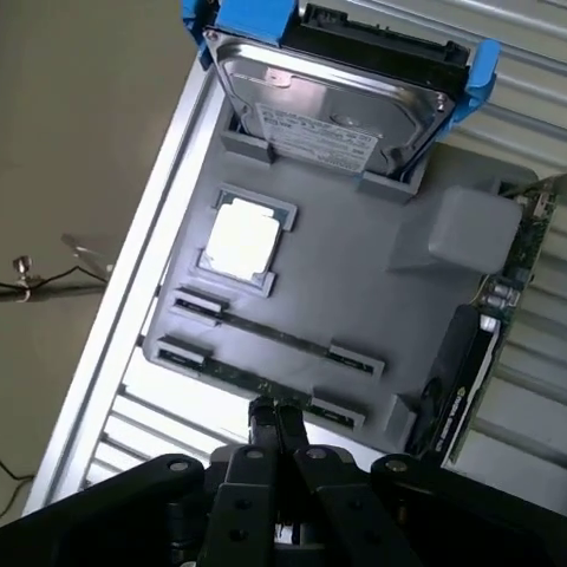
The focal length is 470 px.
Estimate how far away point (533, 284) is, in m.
0.306
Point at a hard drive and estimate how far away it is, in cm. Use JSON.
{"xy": [349, 97], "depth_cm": 18.2}
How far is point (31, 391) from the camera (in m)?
1.236
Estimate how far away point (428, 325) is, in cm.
30.3
